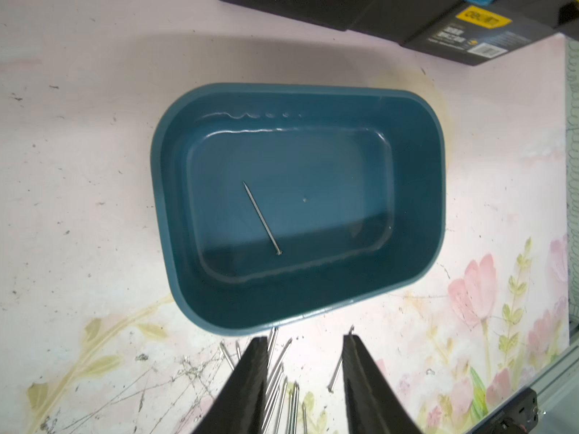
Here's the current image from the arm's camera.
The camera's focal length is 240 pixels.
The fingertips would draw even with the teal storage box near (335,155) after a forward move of 7.7 in.
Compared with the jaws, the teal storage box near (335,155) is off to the right.
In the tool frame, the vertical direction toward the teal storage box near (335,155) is up.
